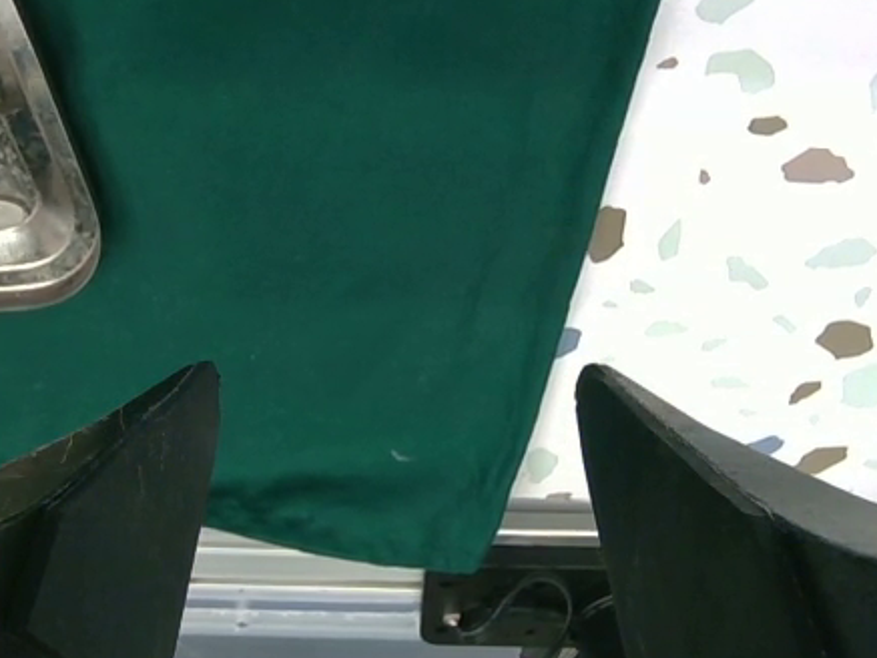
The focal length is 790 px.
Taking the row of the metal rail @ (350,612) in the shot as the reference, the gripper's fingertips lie above it.
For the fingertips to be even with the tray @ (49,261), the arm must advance 7.4 cm.
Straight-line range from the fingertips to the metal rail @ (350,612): 26.1 cm.
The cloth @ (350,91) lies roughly 8.9 cm from the fingertips.
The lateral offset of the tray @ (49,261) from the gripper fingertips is 10.5 cm left.
